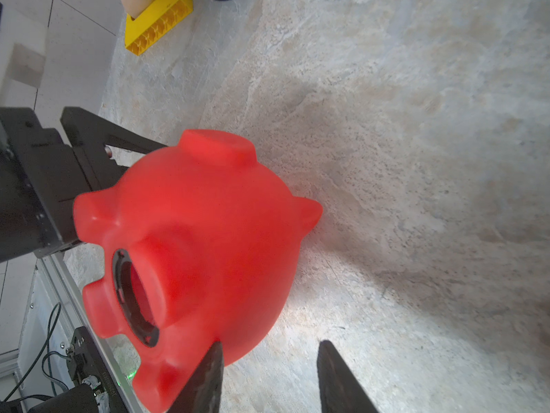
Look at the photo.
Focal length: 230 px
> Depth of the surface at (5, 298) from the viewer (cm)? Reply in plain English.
That's 43.4 centimetres.
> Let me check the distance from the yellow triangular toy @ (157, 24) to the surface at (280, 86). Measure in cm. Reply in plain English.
About 17.0 centimetres.
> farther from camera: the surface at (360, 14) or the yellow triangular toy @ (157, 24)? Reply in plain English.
Farther: the yellow triangular toy @ (157, 24)
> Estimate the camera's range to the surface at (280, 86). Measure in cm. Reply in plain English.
I'd say 18.5 centimetres.
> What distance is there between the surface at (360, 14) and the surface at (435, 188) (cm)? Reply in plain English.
They're about 11.4 centimetres apart.
